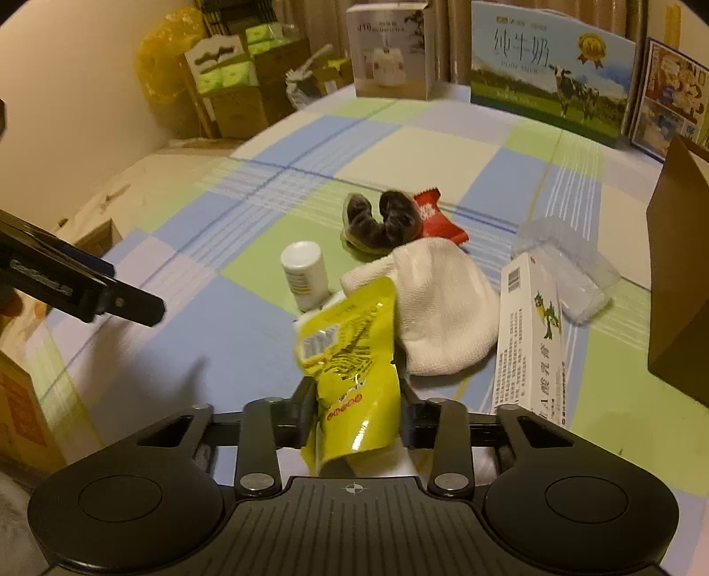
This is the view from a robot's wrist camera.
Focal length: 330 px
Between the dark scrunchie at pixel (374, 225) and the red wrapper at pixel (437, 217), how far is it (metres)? That's roughly 0.053m.
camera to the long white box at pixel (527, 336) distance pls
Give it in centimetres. I'd estimate 16.0cm.
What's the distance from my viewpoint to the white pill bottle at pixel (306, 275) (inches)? About 8.0in.
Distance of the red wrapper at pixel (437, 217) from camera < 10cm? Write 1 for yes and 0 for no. 0
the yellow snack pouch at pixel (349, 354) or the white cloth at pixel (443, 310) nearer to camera The yellow snack pouch is the nearer one.
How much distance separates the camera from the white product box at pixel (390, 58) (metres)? Depth: 0.446m.
